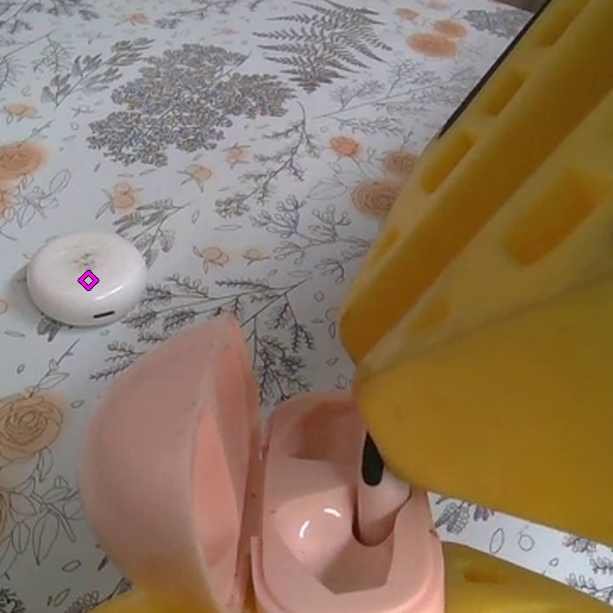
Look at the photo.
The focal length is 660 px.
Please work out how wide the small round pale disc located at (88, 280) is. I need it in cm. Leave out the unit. 5.0
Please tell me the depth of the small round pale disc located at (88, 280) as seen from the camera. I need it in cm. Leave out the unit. 27.4
